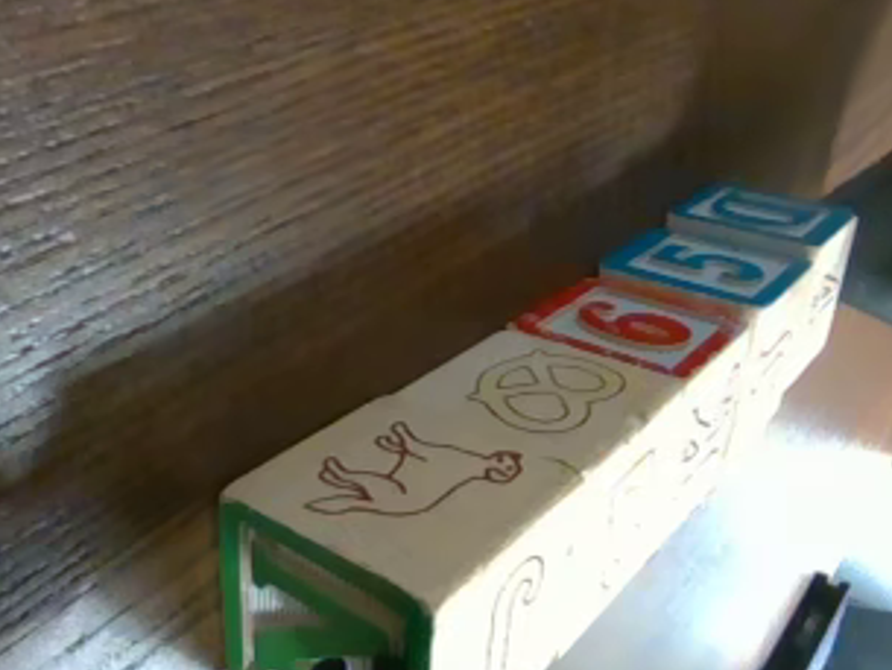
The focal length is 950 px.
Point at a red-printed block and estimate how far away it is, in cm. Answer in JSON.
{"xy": [662, 337], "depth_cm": 14.2}
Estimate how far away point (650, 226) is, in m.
0.186
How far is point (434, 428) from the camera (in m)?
0.119
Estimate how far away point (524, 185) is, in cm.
14.2
